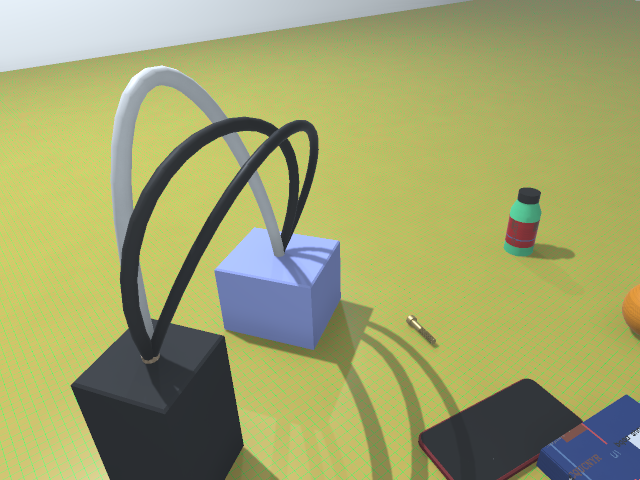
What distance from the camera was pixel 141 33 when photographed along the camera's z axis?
2.33 meters

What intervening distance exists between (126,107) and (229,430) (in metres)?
0.29

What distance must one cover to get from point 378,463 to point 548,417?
177 mm

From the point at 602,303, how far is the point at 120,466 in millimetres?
595

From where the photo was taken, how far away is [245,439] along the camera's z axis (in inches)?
19.24

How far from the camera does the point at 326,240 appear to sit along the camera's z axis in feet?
2.05

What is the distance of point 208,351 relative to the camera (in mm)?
390

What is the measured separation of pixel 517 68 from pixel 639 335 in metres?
1.45

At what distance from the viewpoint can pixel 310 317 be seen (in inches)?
22.23

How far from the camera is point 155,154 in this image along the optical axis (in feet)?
3.84

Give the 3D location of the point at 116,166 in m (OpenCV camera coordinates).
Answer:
(-0.134, -0.048, 0.326)

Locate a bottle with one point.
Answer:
(523,223)

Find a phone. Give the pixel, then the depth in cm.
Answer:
[498,433], 47.5 cm

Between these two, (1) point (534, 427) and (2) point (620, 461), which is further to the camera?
(1) point (534, 427)

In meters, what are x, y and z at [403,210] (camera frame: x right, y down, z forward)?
(0.150, -0.053, 0.888)

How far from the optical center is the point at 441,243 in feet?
2.59

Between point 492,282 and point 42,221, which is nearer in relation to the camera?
point 492,282

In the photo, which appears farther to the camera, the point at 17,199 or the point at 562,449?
the point at 17,199

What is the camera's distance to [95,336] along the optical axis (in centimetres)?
62.6
